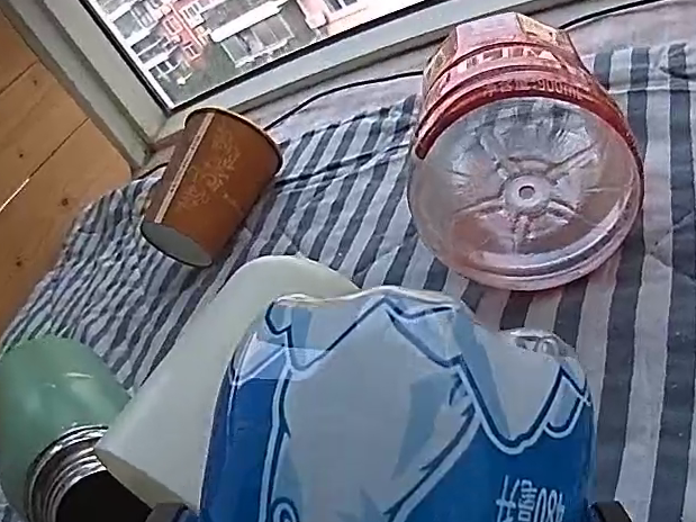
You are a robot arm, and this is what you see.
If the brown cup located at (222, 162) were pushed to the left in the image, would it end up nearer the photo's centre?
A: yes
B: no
B
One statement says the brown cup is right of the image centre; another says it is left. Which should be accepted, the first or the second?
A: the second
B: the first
A
